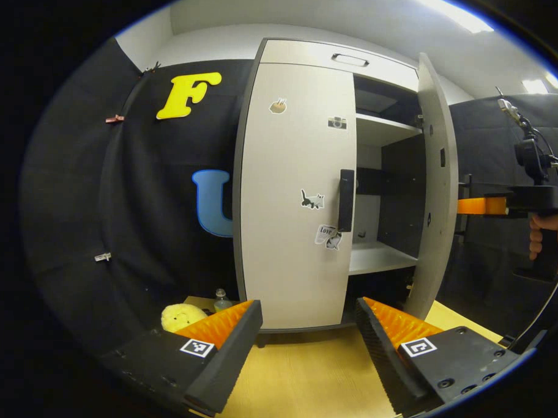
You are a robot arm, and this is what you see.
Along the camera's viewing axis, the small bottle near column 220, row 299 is 56.4cm out.
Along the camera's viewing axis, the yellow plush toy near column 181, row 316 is 51.3cm out.
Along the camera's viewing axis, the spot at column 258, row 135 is 39.9cm out.
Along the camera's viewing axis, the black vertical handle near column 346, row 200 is 38.3cm out.
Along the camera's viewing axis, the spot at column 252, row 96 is 38.9cm out.
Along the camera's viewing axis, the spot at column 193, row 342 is 7.4cm out.
